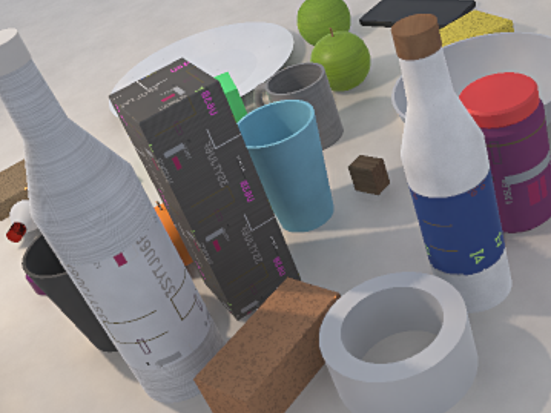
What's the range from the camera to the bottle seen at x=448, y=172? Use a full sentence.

In camera coordinates, the bottle seen at x=448, y=172 has a depth of 21.2 inches.

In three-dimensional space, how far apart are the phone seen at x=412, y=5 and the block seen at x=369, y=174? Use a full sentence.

The distance separating the phone seen at x=412, y=5 and the block seen at x=369, y=174 is roughly 16.4 inches.

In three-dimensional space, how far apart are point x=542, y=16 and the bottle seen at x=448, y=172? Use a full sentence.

Point x=542, y=16 and the bottle seen at x=448, y=172 are 20.5 inches apart.

